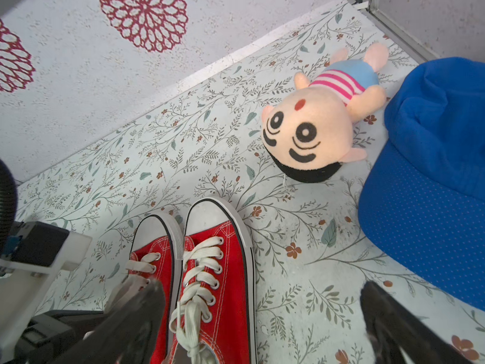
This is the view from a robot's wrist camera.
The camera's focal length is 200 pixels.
Input: Teleop here — fingers closer to the plush toy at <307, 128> or the red shoe at <212, 316>?
Output: red shoe
